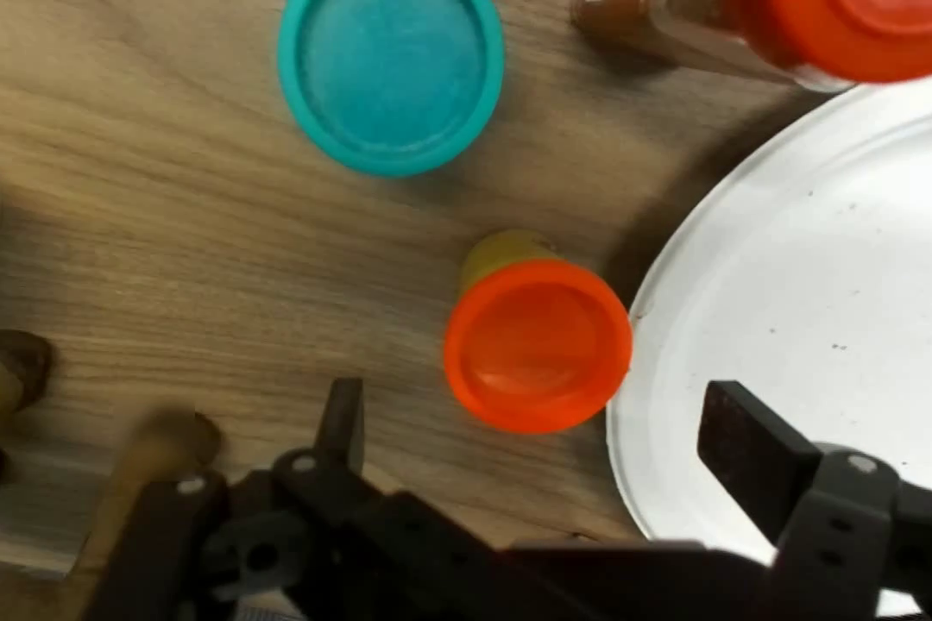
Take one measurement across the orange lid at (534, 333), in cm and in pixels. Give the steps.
Actual size ≈ 4.8 cm
Edges: (479, 419), (579, 265)
Size in the image = √((579 − 479)² + (419 − 265)²) = 184 px
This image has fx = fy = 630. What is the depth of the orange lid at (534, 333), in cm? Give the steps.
Depth = focal length × actual size / size in the image = 630 × 4.8 / 184 = 16.4 cm
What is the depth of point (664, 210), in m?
0.209
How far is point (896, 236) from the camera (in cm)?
21.0
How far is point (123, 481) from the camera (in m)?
0.215
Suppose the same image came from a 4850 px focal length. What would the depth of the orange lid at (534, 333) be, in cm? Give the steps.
Depth = focal length × actual size / size in the image = 4850 × 4.8 / 184 = 126.5 cm
